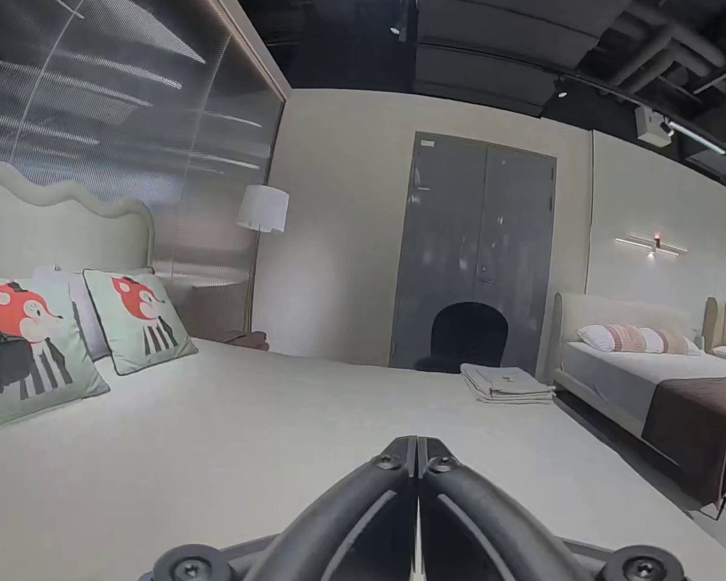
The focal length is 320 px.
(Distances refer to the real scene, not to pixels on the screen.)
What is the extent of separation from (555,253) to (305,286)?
243.2 centimetres

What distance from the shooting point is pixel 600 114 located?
259.3 cm

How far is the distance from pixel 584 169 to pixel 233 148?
331.5 centimetres

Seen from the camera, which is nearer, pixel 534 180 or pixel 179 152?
pixel 179 152

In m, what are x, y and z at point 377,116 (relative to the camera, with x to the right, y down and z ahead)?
(0.080, -1.701, 2.900)

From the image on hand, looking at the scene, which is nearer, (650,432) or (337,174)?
(650,432)

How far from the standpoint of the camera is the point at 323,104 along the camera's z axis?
2971mm

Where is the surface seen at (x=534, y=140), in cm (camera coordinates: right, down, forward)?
(165.1, -154.2, 270.7)

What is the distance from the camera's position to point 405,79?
2851 mm

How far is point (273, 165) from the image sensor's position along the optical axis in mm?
3045

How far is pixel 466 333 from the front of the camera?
1.967 meters

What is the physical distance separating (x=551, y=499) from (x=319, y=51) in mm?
4066

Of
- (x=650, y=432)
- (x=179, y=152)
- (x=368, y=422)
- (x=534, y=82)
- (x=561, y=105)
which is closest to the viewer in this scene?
(x=368, y=422)

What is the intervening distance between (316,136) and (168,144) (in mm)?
1663

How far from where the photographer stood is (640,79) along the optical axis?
6.748 feet

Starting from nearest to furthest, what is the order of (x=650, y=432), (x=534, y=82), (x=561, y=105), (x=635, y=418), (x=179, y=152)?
(x=650, y=432)
(x=635, y=418)
(x=179, y=152)
(x=534, y=82)
(x=561, y=105)

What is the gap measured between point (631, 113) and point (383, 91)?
2.938 m

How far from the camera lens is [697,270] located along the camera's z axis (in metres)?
2.403

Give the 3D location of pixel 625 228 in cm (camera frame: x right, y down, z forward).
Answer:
(270.4, -69.6, 257.8)

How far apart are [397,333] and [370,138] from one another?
6.172 ft

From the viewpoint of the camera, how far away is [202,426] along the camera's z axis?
677mm

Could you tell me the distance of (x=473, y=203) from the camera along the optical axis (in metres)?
2.817

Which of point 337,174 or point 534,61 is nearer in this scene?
point 534,61
